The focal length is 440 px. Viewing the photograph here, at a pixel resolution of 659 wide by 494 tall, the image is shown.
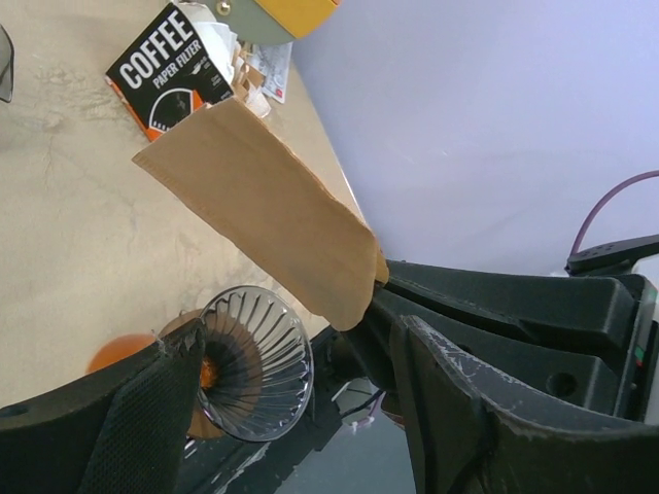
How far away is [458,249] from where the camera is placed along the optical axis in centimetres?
80.9

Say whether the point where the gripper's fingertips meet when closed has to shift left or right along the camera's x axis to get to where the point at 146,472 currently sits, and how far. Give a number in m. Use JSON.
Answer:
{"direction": "left", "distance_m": 0.033}

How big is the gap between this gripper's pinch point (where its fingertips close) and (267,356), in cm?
22.7

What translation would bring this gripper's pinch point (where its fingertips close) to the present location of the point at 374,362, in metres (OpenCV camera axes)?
(0.027, 0.024, 0.043)

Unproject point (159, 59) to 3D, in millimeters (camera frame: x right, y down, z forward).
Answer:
(-185, -204, 480)

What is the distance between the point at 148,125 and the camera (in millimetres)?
522

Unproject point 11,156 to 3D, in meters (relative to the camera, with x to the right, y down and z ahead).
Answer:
(-0.300, -0.085, 0.415)

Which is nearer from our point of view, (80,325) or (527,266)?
(80,325)

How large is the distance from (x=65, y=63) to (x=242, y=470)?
19.28 inches

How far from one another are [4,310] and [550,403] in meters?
0.435

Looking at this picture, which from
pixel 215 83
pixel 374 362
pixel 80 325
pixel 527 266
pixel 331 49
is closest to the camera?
pixel 374 362

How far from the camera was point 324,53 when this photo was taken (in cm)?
83.0

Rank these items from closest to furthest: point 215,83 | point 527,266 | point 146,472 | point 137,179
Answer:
point 146,472, point 215,83, point 137,179, point 527,266

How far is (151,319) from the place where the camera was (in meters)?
0.471

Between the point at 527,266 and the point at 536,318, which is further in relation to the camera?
the point at 527,266

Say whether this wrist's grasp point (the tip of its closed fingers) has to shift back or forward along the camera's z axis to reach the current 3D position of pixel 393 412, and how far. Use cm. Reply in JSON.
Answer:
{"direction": "forward", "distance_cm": 4.3}

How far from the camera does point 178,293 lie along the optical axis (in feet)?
1.652

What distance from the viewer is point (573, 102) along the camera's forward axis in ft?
2.097

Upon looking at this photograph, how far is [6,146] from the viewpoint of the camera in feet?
1.360

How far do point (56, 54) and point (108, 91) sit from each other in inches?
2.37

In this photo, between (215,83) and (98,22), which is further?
(98,22)

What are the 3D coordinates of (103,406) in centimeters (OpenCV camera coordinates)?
(-4.1, 2.9, 7.9)

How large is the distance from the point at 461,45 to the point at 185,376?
718mm

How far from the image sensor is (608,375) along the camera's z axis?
0.127 meters

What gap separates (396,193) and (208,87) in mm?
453

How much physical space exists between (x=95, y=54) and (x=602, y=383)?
1.924 ft

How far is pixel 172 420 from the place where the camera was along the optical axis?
0.112m
